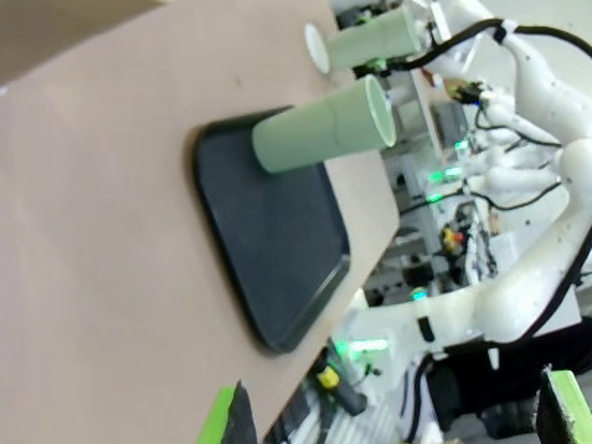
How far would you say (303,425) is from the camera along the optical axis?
864 mm

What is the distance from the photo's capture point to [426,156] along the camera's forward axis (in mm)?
2614

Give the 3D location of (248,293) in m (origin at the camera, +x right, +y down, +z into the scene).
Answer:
(-0.050, 0.075, 0.562)

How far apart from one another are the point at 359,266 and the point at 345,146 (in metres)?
0.33

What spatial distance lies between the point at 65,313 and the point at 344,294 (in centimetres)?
50.7

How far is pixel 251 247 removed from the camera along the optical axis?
1.938 ft

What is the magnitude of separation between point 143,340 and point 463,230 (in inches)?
93.53

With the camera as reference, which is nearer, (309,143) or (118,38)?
(118,38)

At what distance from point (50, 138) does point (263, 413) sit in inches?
13.17

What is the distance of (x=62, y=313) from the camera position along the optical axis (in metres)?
0.34

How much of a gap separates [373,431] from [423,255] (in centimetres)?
158.5

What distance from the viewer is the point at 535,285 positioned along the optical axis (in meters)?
0.97

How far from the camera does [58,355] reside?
0.33 meters

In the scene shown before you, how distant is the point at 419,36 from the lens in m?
0.96

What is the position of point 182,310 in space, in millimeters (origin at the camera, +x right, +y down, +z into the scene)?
(-100, 78, 459)

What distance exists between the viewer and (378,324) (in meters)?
1.09

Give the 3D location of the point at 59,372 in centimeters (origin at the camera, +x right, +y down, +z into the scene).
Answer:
(-15.9, 9.9, 32.3)

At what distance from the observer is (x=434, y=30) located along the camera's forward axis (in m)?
1.01

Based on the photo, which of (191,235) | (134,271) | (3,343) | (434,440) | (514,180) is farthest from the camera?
(514,180)

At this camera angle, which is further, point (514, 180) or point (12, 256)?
point (514, 180)

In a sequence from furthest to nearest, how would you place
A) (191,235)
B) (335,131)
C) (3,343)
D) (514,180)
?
(514,180) > (335,131) > (191,235) > (3,343)

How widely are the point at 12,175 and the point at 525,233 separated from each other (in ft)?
9.32

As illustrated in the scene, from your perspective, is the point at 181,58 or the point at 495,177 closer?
the point at 181,58
